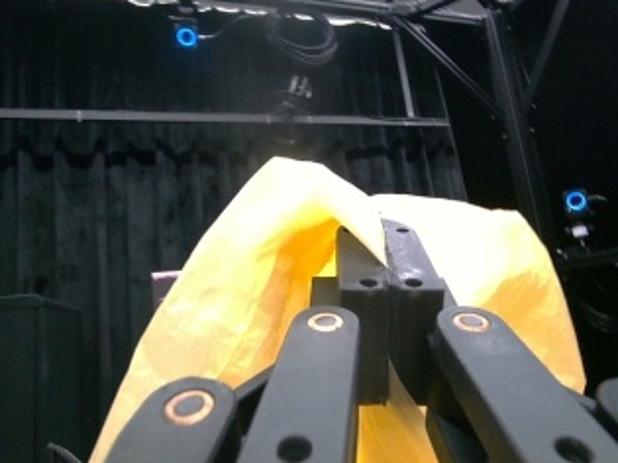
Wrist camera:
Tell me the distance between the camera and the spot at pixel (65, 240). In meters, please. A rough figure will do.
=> 2.0
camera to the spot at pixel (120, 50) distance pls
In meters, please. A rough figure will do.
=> 2.2
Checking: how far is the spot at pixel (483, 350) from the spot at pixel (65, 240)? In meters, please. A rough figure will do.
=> 2.2
